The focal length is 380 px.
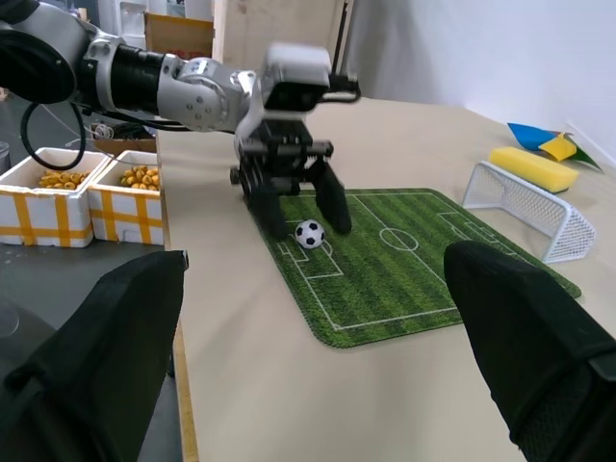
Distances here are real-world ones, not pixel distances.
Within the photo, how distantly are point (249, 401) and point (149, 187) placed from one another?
1.465m

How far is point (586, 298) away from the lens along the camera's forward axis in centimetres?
29.1

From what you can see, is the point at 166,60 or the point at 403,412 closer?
the point at 403,412

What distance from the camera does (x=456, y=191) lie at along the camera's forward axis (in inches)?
17.87

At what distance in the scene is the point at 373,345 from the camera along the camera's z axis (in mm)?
215

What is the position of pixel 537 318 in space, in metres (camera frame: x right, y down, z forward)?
(0.040, 0.015, 0.065)

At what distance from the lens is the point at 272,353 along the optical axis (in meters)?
0.200

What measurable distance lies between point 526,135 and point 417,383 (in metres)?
0.660

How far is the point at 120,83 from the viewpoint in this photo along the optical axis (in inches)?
12.72

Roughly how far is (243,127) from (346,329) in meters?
0.186

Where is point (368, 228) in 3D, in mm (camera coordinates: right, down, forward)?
(56, -1, 333)

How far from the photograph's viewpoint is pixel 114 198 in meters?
1.382

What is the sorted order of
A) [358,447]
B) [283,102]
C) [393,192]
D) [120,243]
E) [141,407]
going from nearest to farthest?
[141,407] → [358,447] → [283,102] → [393,192] → [120,243]

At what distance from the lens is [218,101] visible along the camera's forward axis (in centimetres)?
33.7

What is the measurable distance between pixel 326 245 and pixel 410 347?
0.107 m

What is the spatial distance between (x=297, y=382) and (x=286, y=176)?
0.576 ft

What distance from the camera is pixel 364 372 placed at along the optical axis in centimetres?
19.7

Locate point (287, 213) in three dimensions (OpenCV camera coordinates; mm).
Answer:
(-14, -14, 335)

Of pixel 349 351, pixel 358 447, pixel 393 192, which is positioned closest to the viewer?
pixel 358 447

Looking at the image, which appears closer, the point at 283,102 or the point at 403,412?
the point at 403,412

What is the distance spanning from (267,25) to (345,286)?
1135mm

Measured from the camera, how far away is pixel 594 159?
66.7 cm

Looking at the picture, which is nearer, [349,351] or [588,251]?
[349,351]
